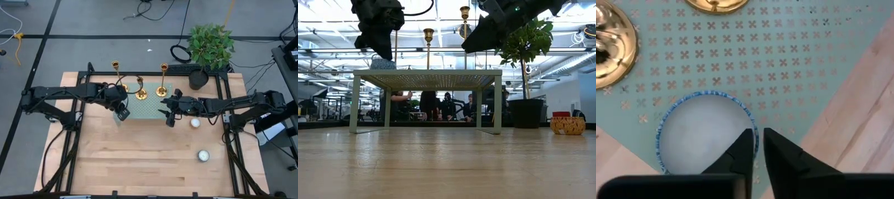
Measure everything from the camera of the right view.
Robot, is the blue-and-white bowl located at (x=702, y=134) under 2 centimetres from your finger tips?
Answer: Nope
